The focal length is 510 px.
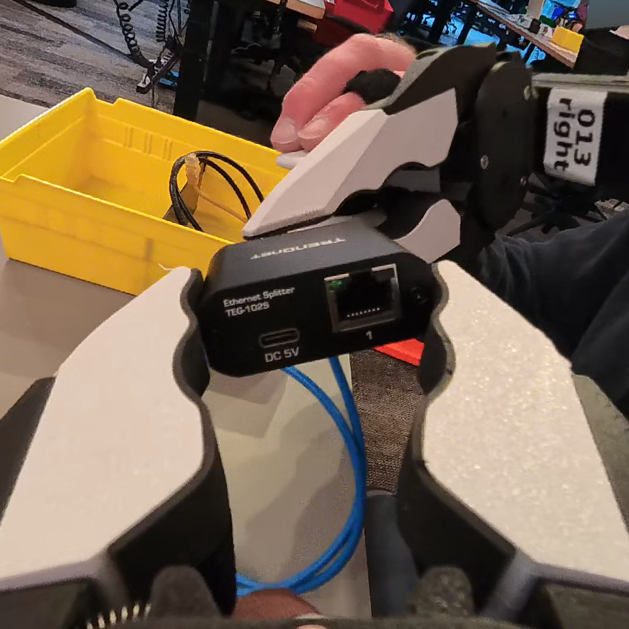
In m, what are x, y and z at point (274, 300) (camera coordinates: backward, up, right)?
(-0.110, 0.003, -0.008)

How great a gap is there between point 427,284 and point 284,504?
1.006 ft

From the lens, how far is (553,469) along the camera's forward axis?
7.2cm

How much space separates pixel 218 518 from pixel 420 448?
0.033 metres

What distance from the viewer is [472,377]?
0.290 ft

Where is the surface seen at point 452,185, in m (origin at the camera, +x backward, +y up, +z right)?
(-0.223, 0.057, 0.062)

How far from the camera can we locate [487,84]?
0.201 m

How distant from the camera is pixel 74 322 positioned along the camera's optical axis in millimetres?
448

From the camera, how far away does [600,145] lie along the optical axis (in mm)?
211

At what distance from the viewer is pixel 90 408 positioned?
3.27 inches

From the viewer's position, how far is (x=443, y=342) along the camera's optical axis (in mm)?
97

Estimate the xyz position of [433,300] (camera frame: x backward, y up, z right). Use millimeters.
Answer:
(-116, 3, 28)

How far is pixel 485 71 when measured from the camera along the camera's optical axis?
20.4 cm

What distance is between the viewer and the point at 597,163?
8.50 inches
